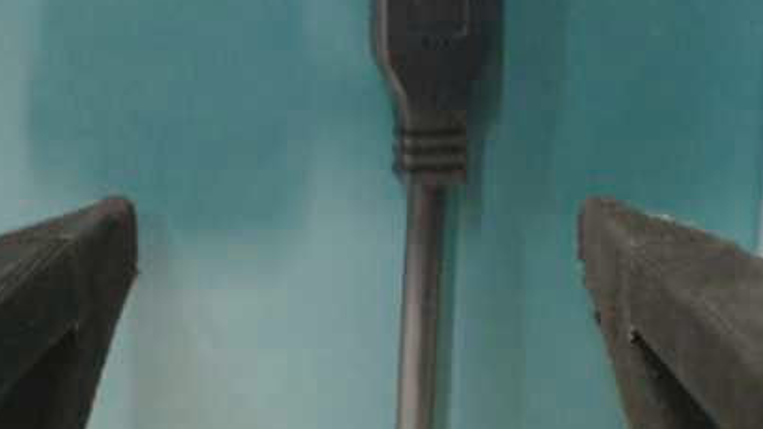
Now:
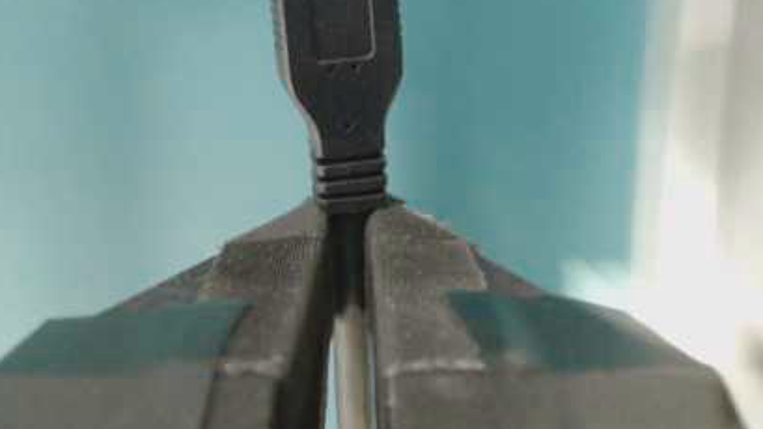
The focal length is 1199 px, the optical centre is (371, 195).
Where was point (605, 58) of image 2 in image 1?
[716, 161]
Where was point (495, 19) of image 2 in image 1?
[580, 110]
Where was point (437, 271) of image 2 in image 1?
on the gripper
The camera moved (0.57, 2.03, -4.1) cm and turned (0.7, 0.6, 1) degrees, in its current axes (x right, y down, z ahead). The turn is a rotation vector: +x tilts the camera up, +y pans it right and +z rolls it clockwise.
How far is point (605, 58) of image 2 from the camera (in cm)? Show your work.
Same point in image 1: (716, 161)
Lens distortion: small
Corrected for the turn = (716, 161) rotated by (-0.7, -0.6, -1) degrees = (702, 170)
Parallax in y = 170 - 58 = 112 px
Pixels from centre = 170 - 195 = -25 px
Depth = (focal length * move down - pixels from centre * move ahead) / parallax = (1199 * 2.03 - (-25) * (-4.1)) / 112 = (2433.97 - 102.5) / 112 = 2331.47 / 112 = 20.8 cm
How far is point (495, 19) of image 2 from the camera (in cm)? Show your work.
Same point in image 1: (580, 110)
Lens distortion: small
Corrected for the turn = (580, 110) rotated by (-0.7, -0.6, -1) degrees = (566, 121)
Parallax in y = 121 - 19 = 102 px
Pixels from centre = 121 - 195 = -74 px
Depth = (focal length * move down - pixels from centre * move ahead) / parallax = (1199 * 2.03 - (-74) * (-4.1)) / 102 = (2433.97 - 303.4) / 102 = 2130.57 / 102 = 20.9 cm
